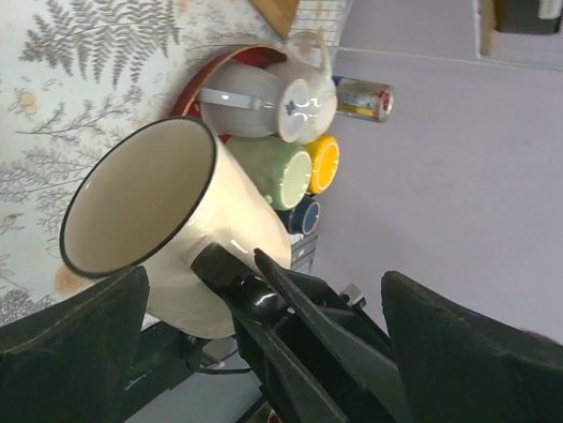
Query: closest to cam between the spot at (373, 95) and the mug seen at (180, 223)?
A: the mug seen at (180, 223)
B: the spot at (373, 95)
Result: A
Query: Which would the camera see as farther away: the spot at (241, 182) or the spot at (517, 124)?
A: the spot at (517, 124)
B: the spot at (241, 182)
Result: A
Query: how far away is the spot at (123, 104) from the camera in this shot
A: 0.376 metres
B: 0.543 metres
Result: A
